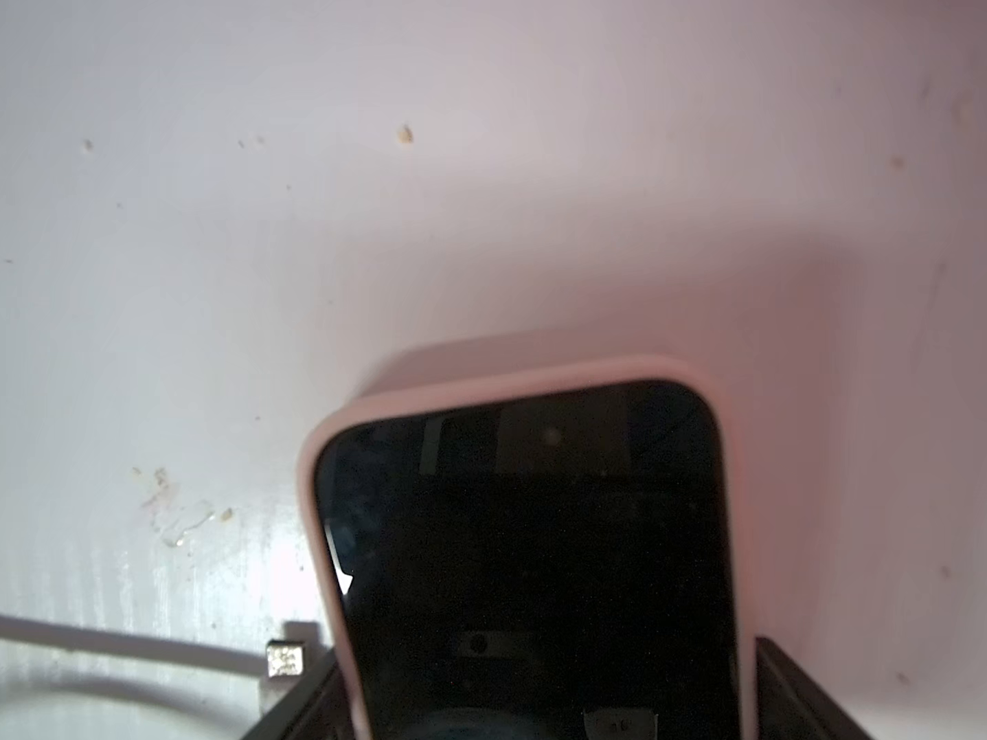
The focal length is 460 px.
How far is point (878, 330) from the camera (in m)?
0.086
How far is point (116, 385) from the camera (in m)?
0.088
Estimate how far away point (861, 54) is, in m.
0.078
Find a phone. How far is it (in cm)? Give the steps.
Position in the image: (516, 517)
Opposite edges: (332, 627), (733, 587)
Apparent span = sqrt((733 - 332)^2 + (627 - 587)^2) = 403 px
Real span ≈ 7.2 cm
Depth = focal length * real span / apparent span = 460 * 7.2 / 403 = 8.2 cm
